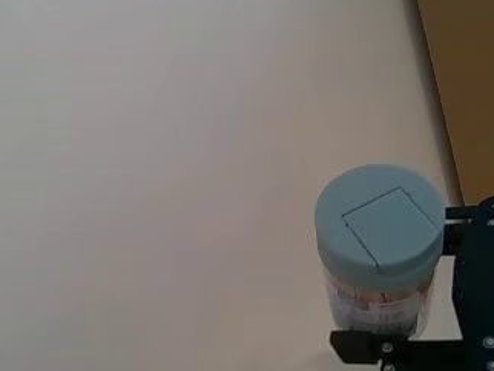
For the jar @ [378, 213], the width is 46 mm.
Judging by eye, the jar @ [378, 213] is 233 mm from the camera.
